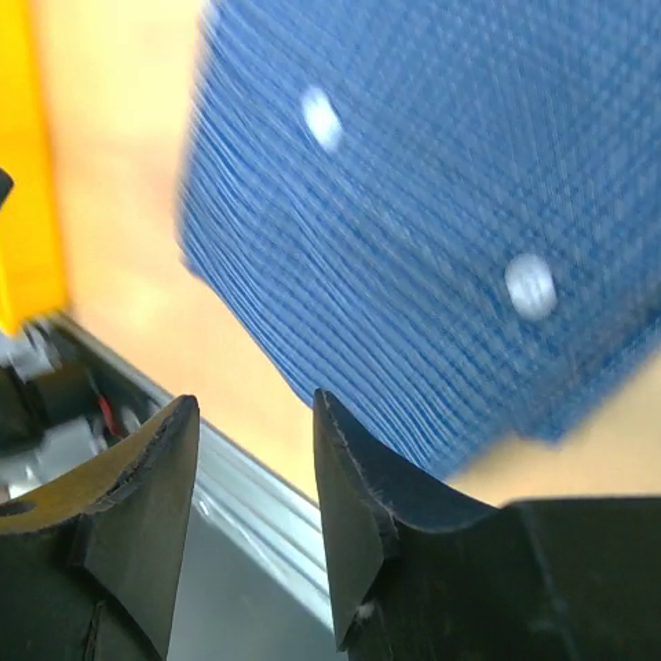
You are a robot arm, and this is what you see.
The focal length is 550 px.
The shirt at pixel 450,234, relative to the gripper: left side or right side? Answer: right
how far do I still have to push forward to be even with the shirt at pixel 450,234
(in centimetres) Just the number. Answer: 5.2
